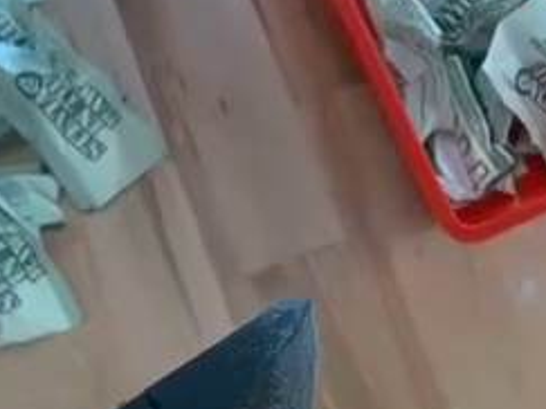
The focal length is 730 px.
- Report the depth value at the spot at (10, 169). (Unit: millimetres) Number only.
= 249
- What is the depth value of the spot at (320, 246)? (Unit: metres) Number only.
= 0.243
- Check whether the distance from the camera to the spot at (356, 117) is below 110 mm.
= no
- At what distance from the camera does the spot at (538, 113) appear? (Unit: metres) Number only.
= 0.223
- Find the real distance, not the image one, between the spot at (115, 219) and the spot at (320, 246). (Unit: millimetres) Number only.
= 65
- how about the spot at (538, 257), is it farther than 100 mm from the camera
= yes
